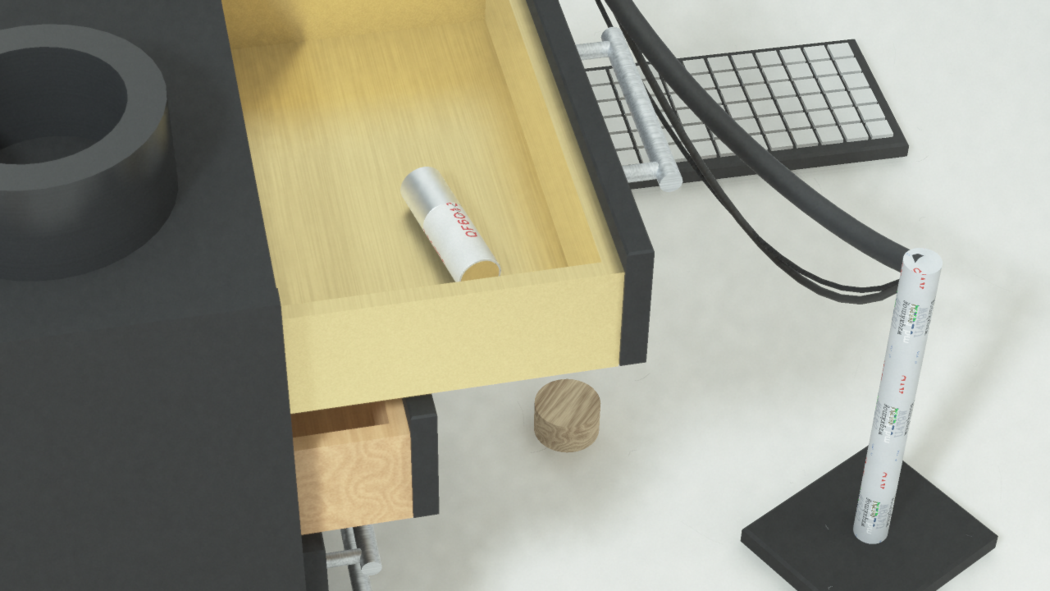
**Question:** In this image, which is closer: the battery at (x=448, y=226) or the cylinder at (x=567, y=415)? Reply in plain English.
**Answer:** From the camera's viewpoint, the closer of the battery at (x=448, y=226) and the cylinder at (x=567, y=415) is the battery.

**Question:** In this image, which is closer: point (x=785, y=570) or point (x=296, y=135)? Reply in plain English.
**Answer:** From the camera's viewpoint, the closer of point (x=785, y=570) and point (x=296, y=135) is point (x=296, y=135).

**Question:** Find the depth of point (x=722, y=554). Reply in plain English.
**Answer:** The distance between the lens and point (x=722, y=554) is 4.3 ft.

